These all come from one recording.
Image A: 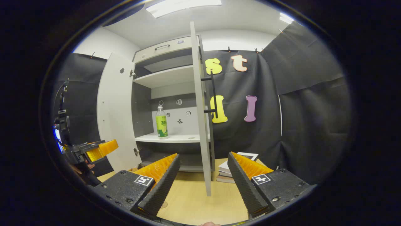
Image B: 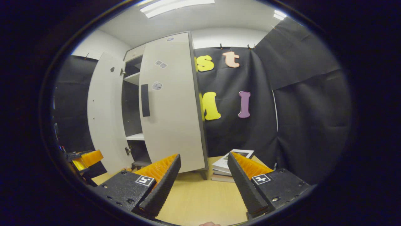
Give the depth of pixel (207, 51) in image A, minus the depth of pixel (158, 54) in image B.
0.542 m.
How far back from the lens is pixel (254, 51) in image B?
0.832 m.
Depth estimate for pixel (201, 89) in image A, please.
0.238 m.
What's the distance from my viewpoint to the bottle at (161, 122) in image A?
0.543 m.
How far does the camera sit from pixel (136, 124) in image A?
0.587 m.
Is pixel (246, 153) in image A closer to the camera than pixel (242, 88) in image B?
Yes.
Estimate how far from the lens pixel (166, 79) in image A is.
0.624 m.
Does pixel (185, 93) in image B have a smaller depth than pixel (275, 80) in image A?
Yes.
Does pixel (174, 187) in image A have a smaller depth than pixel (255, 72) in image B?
Yes.
